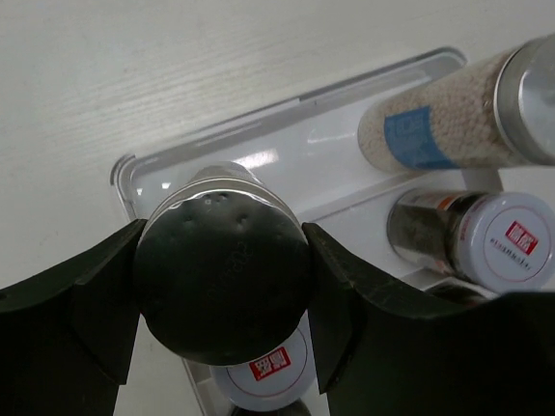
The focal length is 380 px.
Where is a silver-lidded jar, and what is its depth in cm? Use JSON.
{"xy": [221, 268], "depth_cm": 11.3}
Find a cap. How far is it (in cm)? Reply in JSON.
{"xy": [504, 236], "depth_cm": 21.6}
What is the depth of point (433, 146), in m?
0.220
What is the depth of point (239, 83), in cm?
29.8
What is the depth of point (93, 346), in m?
0.093
